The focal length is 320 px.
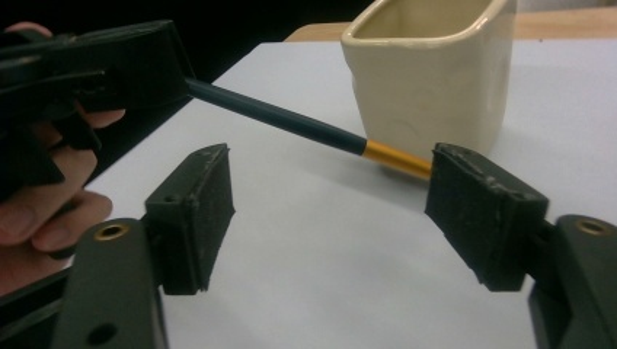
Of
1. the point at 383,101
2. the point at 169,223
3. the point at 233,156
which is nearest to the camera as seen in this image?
the point at 169,223

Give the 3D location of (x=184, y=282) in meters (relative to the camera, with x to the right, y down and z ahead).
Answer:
(-0.030, 0.026, 0.076)

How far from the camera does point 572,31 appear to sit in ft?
1.064

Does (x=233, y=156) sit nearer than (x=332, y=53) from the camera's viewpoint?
Yes

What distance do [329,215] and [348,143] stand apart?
0.117 m

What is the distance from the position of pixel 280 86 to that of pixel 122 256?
379 millimetres

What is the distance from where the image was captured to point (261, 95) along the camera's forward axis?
16.44 inches

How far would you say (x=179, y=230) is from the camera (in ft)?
0.233

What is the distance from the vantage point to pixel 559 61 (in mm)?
270

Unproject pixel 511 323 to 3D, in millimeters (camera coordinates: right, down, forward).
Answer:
(102, 74, 156)

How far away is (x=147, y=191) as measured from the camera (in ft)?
1.168

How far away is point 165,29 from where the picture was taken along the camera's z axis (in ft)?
0.349

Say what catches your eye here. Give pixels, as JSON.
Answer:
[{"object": "dark teal pencil", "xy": [277, 119]}]

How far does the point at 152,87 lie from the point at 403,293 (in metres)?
0.166

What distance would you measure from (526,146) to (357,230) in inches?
5.30

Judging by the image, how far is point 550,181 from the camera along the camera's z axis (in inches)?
7.83

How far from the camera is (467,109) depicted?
0.173 metres

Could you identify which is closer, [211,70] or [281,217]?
[281,217]
